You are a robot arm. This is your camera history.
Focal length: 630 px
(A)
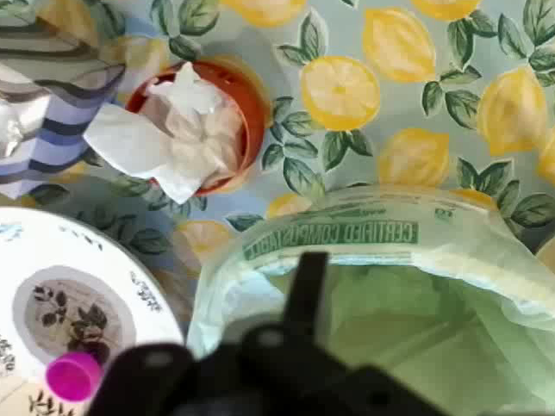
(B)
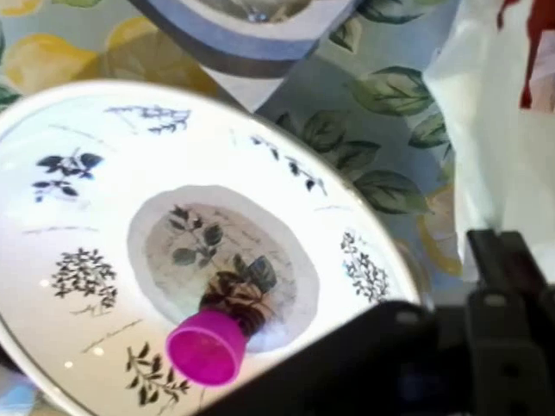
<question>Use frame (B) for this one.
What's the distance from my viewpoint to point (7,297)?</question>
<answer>51.2 cm</answer>
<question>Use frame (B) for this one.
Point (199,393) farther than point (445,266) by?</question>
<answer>11.8 cm</answer>
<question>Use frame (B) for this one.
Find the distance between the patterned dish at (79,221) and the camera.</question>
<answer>49.8 cm</answer>
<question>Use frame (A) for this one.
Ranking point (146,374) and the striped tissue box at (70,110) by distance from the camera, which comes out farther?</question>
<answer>the striped tissue box at (70,110)</answer>
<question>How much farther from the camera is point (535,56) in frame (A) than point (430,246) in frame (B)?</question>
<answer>14.0 cm</answer>
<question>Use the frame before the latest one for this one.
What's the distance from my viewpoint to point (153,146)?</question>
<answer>61.0 cm</answer>
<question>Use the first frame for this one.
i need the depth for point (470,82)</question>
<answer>58.1 cm</answer>
